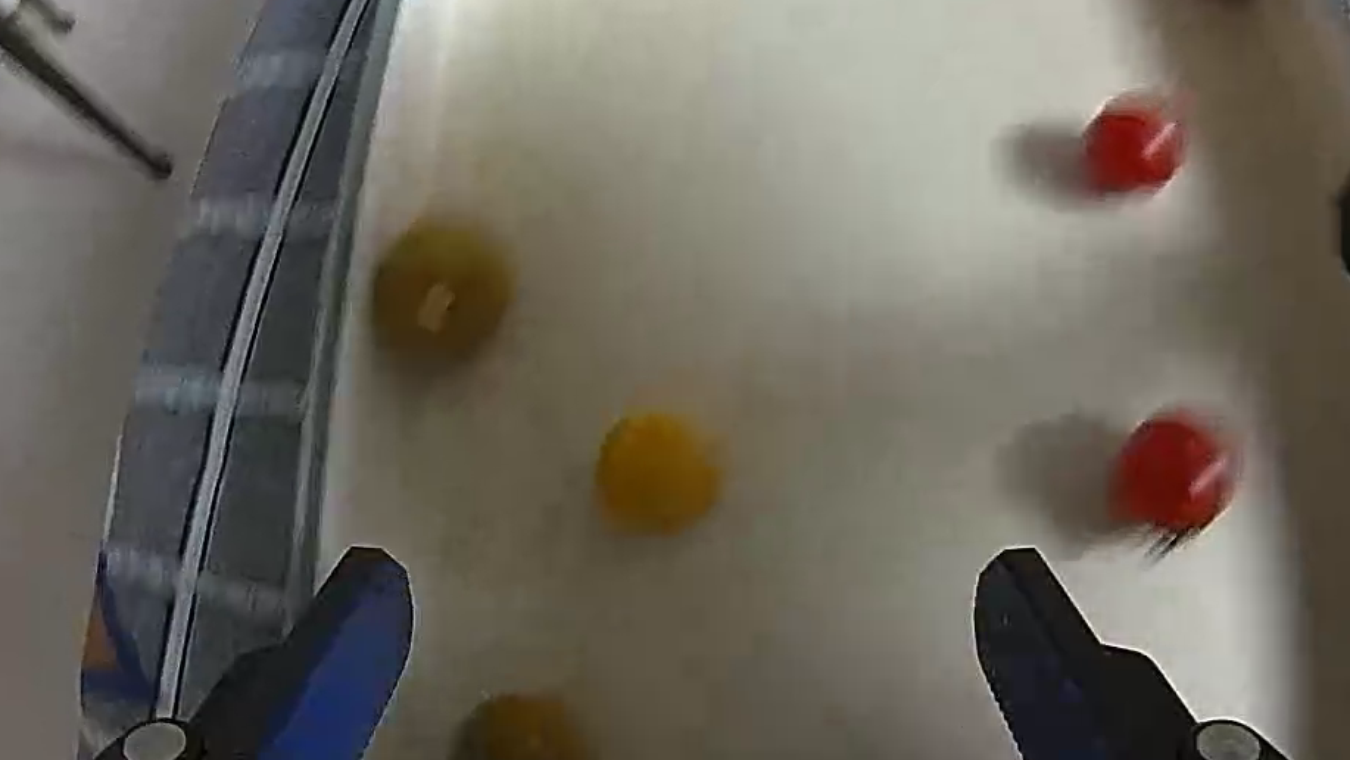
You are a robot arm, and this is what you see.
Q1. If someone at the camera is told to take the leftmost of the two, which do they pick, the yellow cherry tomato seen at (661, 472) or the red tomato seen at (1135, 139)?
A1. The yellow cherry tomato

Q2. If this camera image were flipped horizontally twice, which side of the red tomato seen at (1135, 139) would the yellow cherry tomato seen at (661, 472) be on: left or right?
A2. Left

